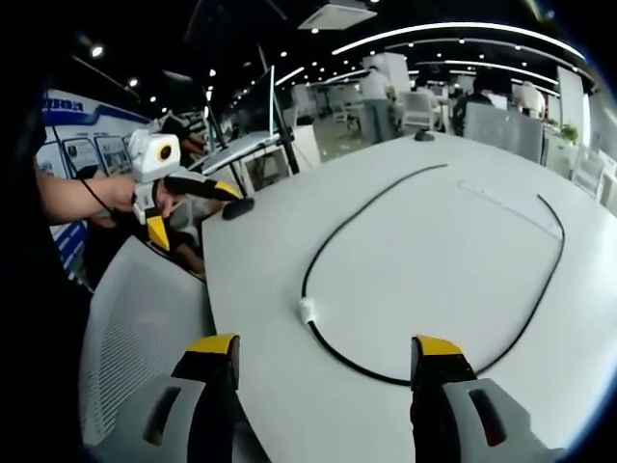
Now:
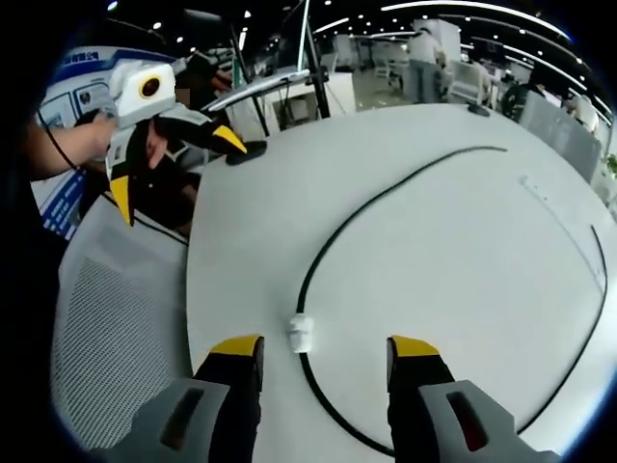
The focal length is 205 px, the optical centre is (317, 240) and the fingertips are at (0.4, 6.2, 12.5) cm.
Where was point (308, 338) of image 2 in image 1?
[312, 311]
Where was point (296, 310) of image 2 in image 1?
[301, 296]
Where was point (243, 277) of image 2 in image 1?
[256, 289]
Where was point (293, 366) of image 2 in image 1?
[305, 332]
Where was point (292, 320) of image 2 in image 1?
[300, 302]
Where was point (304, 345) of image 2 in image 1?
[310, 316]
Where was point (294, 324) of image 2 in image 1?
[302, 304]
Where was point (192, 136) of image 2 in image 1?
[198, 190]
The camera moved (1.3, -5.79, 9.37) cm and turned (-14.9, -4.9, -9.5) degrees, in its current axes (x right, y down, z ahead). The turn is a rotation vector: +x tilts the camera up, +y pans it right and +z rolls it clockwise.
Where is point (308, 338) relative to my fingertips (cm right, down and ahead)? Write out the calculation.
Same point in image 1: (312, 311)
Lens distortion: small
With the camera's turn undone = (312, 311) rotated by (14.9, 4.9, 9.5) degrees = (323, 255)
Shift in y = 255 − 338 = -83 px
Pixels from centre = 255 − 240 = 15 px
Depth = (focal length × move down − pixels from centre × move ahead) ÷ shift = (205 × (-5.79) − 15 × 9.37) ÷ (-83) = (-1186.95 − 140.55) ÷ (-83) = -1327.5 ÷ (-83) = 16.0 cm
Right of the camera ≈ -0.8 cm
Down from the camera ≈ 8.4 cm
From the fingertips = (right, down, depth) − fingertips = (-0.8, 8.4, 16.0) − (0.4, 6.2, 12.5) = (-1.2, 2.2, 3.5) cm
Between the fingers? no
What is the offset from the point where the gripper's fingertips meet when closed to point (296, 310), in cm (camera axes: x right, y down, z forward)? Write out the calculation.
Same point in image 1: (301, 296)
Lens distortion: small
With the camera's turn undone = (301, 296) rotated by (14.9, 4.9, 9.5) degrees = (314, 240)
Shift in y = 240 − 310 = -70 px
Pixels from centre = 240 − 240 = 0 px
Depth = (focal length × move down − pixels from centre × move ahead) ÷ shift = (205 × (-5.79) − 0 × 9.37) ÷ (-70) = (-1186.95 − 0) ÷ (-70) = -1186.95 ÷ (-70) = 17.0 cm
Right of the camera ≈ -1.8 cm
Down from the camera ≈ 6.1 cm
From the fingertips = (right, down, depth) − fingertips = (-1.8, 6.1, 17.0) − (0.4, 6.2, 12.5) = (-2.2, -0.1, 4.5) cm
Between the fingers? no
